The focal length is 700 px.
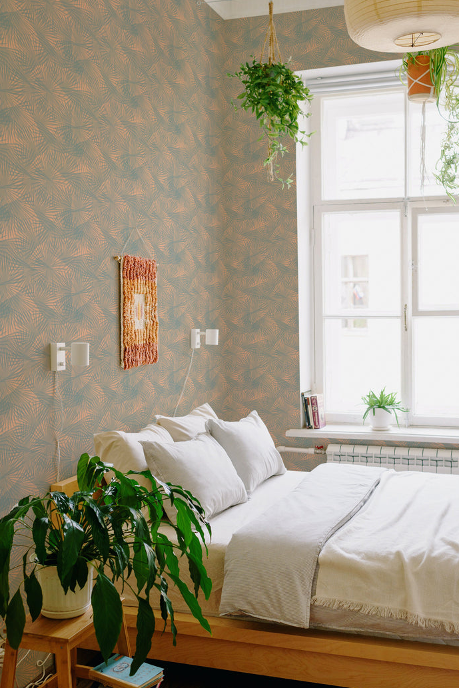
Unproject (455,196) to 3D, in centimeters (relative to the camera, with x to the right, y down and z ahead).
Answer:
(143, -93, 438)

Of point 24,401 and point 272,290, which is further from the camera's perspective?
point 272,290

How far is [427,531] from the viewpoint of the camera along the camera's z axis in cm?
252

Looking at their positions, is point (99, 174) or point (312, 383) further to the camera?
point (312, 383)

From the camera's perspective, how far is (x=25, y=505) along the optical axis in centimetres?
190

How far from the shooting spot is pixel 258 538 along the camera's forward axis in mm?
2486

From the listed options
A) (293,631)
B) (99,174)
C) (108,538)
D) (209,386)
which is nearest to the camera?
(108,538)

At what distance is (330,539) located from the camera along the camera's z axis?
251 centimetres

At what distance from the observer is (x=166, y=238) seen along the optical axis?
12.1 ft

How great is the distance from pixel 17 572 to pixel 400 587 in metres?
1.34

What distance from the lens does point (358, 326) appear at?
4.66 metres

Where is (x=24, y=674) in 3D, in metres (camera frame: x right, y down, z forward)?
(-0.75, 1.21, 2.57)

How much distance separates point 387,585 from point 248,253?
2.67 metres

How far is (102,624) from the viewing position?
1.75 metres

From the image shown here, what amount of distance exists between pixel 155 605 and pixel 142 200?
1869 millimetres

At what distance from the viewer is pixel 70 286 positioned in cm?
282

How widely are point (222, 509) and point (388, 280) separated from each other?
2.29 m

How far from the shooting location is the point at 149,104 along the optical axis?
347 cm

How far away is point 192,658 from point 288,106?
2.64 meters

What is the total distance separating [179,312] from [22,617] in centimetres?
228

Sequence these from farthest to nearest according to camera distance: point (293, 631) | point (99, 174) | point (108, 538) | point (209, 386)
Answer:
point (209, 386), point (99, 174), point (293, 631), point (108, 538)

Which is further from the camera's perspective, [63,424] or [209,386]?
[209,386]

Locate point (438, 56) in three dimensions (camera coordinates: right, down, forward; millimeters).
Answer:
(978, -1346, 3225)
